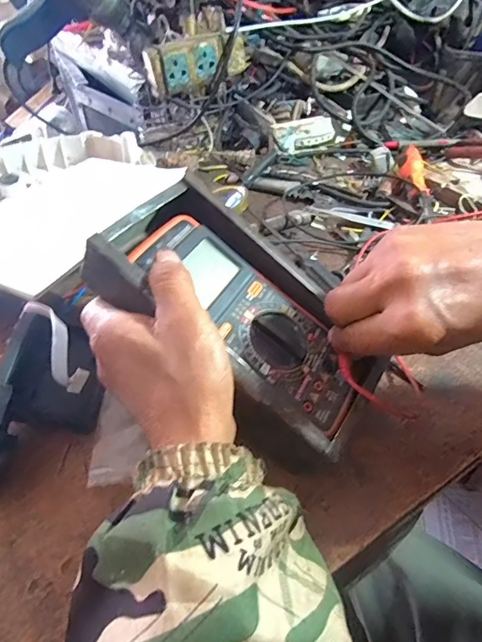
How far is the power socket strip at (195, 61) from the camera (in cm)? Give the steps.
Endpoints: (146, 74), (245, 51)
Real size ≈ 13.8 cm
Size in the image = sqrt((245 - 146)^2 + (74 - 51)^2) = 102 px
Focal length ≈ 430 px
Depth = focal length * real size / size in the image = 430 * 13.8 / 102 = 58.2 cm
